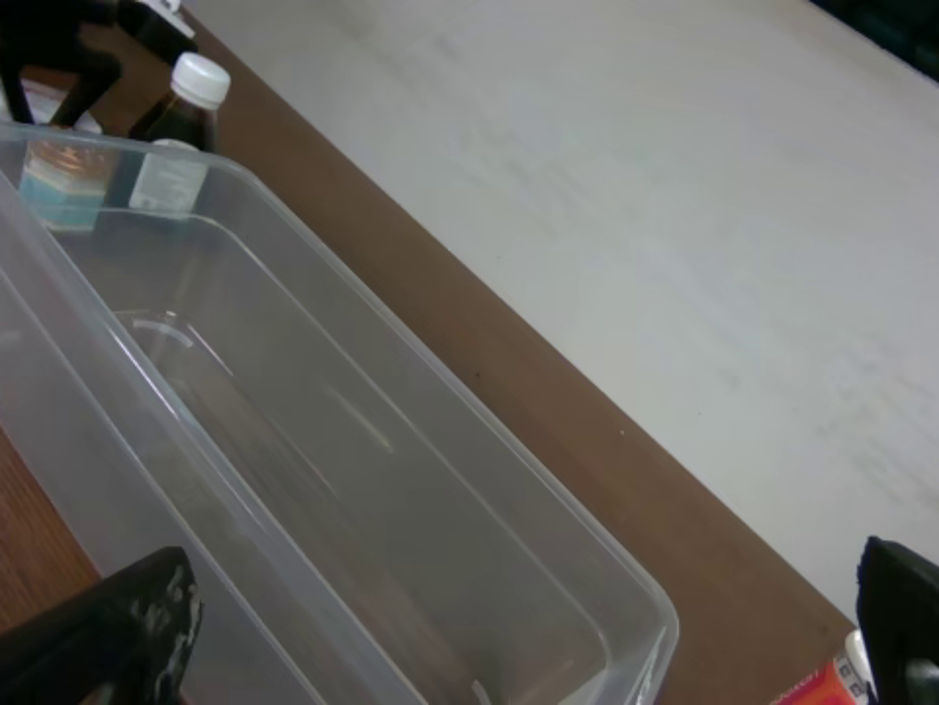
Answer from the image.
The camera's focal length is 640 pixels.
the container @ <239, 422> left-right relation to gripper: left
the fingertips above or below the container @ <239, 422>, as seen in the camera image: below
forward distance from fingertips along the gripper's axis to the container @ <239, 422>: 8.5 in
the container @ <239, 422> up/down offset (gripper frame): down by 4.0 in
